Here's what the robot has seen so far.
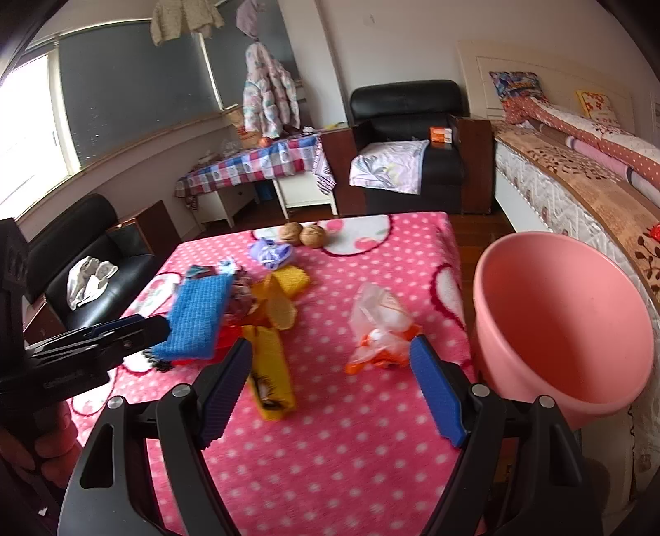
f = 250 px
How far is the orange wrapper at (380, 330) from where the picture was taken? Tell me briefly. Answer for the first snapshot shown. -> Depth: 183 millimetres.
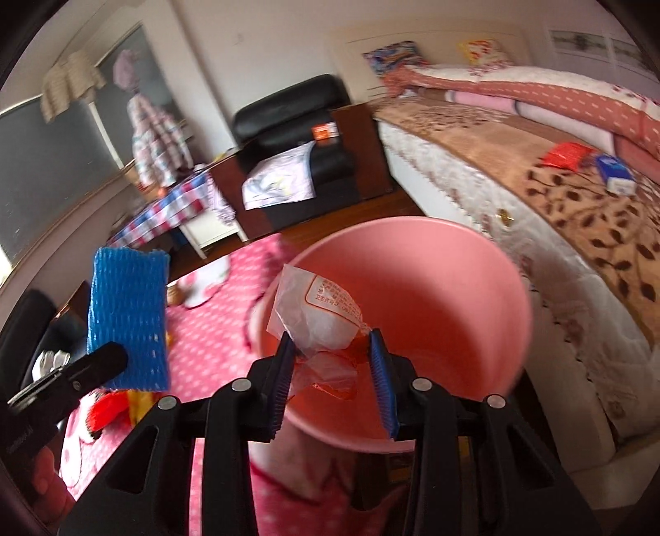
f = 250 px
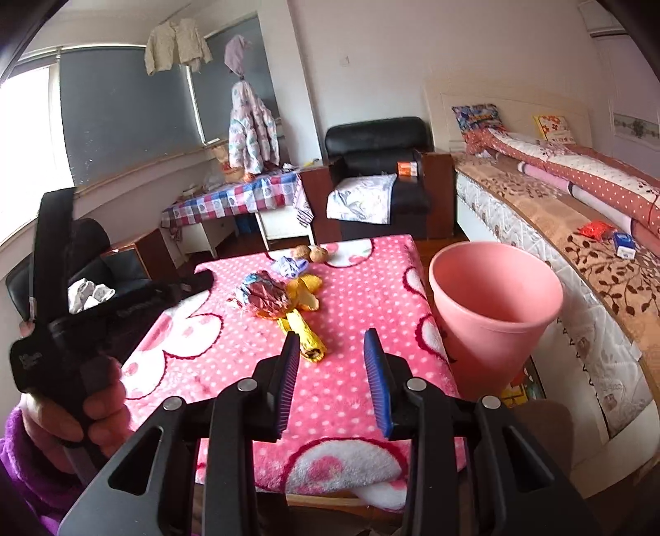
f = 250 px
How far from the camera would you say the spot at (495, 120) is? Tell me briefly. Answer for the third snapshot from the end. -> Close to 1142 millimetres.
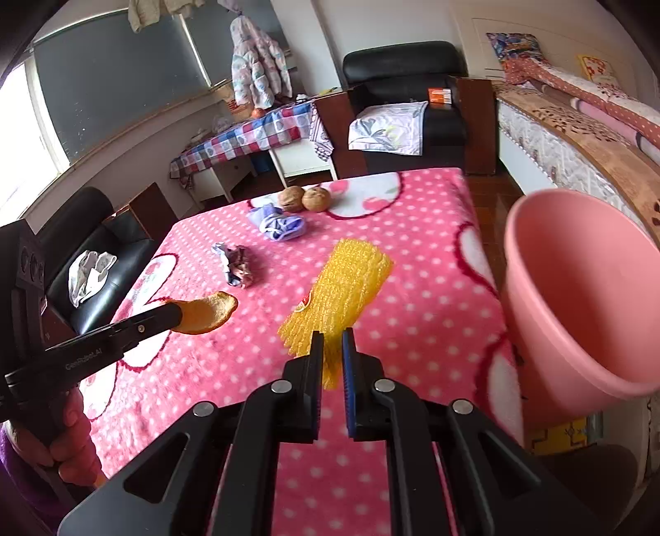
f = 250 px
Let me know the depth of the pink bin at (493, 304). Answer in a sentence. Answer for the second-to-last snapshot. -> That's 428 millimetres.
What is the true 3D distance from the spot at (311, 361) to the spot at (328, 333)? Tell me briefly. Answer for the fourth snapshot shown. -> Close to 32 millimetres.
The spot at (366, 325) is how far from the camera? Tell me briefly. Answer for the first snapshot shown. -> Roughly 202 millimetres from the viewpoint.
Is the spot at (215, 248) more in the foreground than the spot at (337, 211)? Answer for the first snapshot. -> Yes.
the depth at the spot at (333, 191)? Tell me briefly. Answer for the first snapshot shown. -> 1445 millimetres.
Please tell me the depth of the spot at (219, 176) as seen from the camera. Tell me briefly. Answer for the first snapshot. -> 1604 millimetres.
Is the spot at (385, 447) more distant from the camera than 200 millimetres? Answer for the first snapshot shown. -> No.
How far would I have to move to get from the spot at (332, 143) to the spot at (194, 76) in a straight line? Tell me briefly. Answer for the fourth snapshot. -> 1747 millimetres
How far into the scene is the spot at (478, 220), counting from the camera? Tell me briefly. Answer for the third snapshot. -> About 1054 millimetres.
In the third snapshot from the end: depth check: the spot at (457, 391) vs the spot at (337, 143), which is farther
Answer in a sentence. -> That would be the spot at (337, 143).
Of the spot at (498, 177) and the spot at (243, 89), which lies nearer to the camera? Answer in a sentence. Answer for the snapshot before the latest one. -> It looks like the spot at (498, 177) is nearer.
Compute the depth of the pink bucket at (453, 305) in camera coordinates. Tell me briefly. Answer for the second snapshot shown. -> Estimated at 276 millimetres.
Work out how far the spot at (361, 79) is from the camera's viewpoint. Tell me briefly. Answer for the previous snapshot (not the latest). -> Close to 1632 millimetres.
